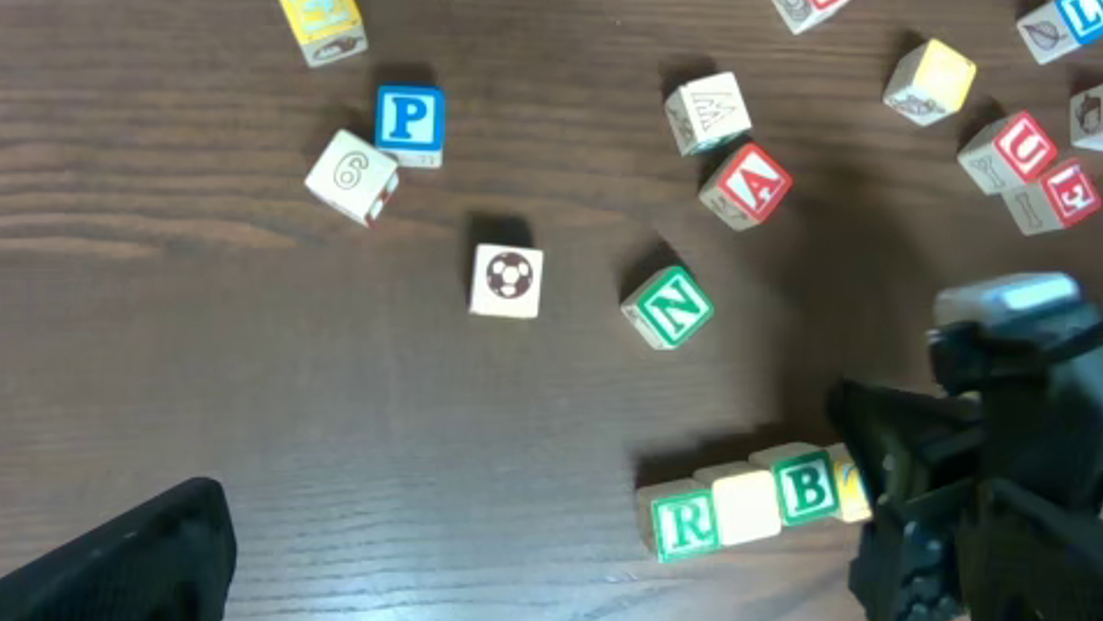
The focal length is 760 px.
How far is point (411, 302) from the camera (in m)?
0.360
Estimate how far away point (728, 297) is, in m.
0.391
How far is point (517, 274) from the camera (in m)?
0.340
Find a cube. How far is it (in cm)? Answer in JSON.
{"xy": [355, 174], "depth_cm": 33.3}
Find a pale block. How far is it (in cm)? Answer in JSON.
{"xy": [1009, 151], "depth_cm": 39.8}
